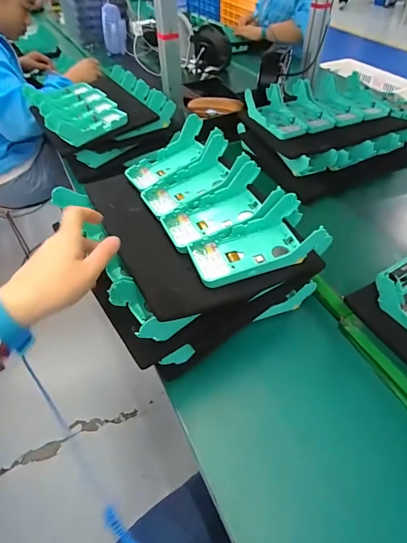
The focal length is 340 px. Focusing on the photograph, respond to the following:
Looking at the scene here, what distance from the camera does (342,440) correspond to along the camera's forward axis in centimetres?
48.6

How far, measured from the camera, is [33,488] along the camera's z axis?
104.2 centimetres

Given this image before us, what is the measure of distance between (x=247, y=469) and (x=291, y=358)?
6.99 inches

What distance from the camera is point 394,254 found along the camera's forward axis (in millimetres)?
648

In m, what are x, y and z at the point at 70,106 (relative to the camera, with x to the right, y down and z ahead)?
(-0.351, -0.434, 0.891)

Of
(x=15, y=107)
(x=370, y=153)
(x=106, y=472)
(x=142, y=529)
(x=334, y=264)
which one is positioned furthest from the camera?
(x=106, y=472)

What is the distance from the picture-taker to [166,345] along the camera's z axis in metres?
0.430

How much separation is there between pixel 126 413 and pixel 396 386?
95.1 cm

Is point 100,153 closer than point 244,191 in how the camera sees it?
No

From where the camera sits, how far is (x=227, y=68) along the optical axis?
133.0 centimetres

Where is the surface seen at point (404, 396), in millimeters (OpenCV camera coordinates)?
(274, 170, 462)

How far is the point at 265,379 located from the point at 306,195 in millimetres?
418

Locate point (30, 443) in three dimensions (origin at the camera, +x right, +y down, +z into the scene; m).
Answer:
(-0.562, 0.555, 1.097)

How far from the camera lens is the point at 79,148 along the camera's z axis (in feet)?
2.523

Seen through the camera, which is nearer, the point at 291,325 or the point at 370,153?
the point at 291,325

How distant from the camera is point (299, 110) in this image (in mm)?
829

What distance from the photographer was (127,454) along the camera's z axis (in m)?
1.127

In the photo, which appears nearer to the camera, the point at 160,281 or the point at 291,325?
the point at 160,281

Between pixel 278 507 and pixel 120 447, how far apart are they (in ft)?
2.630

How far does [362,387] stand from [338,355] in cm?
5.3

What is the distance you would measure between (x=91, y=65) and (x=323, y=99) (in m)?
0.782

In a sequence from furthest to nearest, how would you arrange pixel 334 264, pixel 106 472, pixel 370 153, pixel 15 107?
pixel 106 472 → pixel 15 107 → pixel 370 153 → pixel 334 264

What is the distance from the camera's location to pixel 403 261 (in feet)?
1.669
